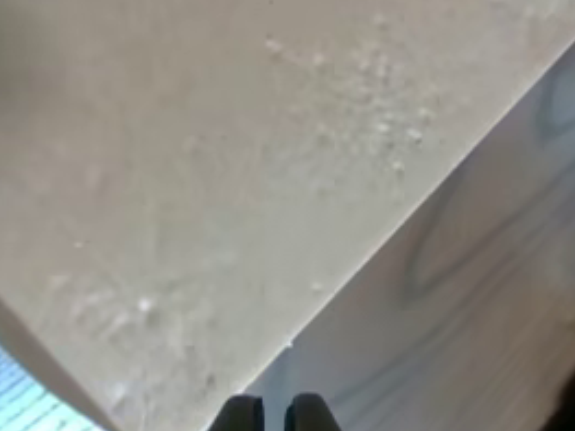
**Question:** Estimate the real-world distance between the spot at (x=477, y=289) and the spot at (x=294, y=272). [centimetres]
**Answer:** 25.6 centimeters

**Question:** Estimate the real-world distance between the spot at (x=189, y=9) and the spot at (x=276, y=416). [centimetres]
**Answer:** 22.4 centimeters

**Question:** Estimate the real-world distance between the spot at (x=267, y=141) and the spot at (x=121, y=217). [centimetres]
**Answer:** 4.2 centimeters

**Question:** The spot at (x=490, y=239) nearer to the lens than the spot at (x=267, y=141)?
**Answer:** no

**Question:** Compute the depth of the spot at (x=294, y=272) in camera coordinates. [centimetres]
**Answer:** 18.6 centimeters

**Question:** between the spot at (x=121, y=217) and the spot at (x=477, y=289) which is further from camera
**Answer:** the spot at (x=477, y=289)

